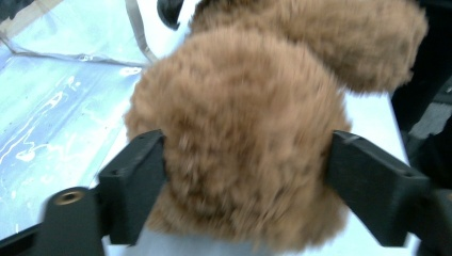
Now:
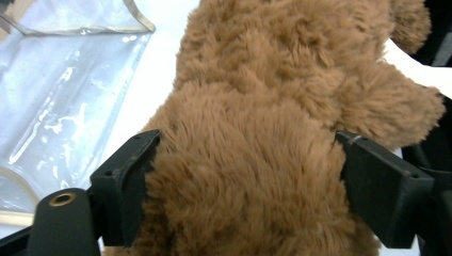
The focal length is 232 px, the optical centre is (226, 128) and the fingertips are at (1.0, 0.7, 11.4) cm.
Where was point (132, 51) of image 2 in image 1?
[133, 85]
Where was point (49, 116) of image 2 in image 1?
[24, 144]
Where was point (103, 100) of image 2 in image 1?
[93, 134]
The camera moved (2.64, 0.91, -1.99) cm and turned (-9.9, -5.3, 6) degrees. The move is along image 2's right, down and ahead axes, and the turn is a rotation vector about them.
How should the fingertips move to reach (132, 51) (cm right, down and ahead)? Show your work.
Same point in image 1: (133, 85)
Lens distortion: small
Without the rotation = (133, 85) rotated by (9.9, 5.3, -6) degrees = (148, 53)
Parallax in x = 148 - 132 = 16 px
Pixels from centre = 148 - 226 = -78 px
Depth = (focal length * move right - pixels from centre * move ahead) / parallax = (232 * 2.64 - (-78) * (-1.99)) / 16 = (612.48 - 155.22) / 16 = 457.26 / 16 = 28.6 cm
Right of the camera = (x - centre x) * depth / focal length = (132 - 226) * 28.6 / 232 = -11.6 cm
Down from the camera = (y - centre y) * depth / focal length = (51 - 128) * 28.6 / 232 = -9.5 cm
From the fingertips = (right, down, depth) - fingertips = (-11.6, -9.5, 28.6) - (1.0, 0.7, 11.4) = (-12.6, -10.2, 17.2) cm
Would the fingertips close on that exact spot? no
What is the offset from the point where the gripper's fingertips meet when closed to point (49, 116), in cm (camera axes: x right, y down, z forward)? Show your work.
Same point in image 1: (24, 144)
Lens distortion: small
Without the rotation = (24, 144) rotated by (9.9, 5.3, -6) degrees = (60, 123)
Parallax in x = 60 - 49 = 11 px
Pixels from centre = 60 - 226 = -166 px
Depth = (focal length * move right - pixels from centre * move ahead) / parallax = (232 * 2.64 - (-166) * (-1.99)) / 11 = (612.48 - 330.34) / 11 = 282.14 / 11 = 25.6 cm
Right of the camera ≈ -19.7 cm
Down from the camera ≈ -1.3 cm
From the fingertips = (right, down, depth) - fingertips = (-19.7, -1.3, 25.6) - (1.0, 0.7, 11.4) = (-20.7, -2.0, 14.2) cm
Would the fingertips close on that exact spot? no
